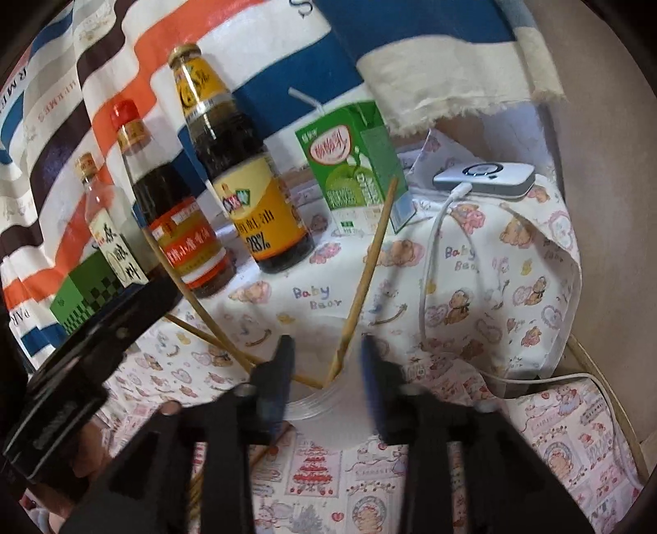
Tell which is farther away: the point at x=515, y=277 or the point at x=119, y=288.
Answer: The point at x=119, y=288
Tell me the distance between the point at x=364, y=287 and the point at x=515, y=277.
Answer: About 16.3 centimeters
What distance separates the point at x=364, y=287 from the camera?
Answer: About 15.9 centimeters
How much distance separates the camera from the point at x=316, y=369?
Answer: About 24.1 centimeters
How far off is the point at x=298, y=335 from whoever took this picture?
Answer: About 23.8 centimeters
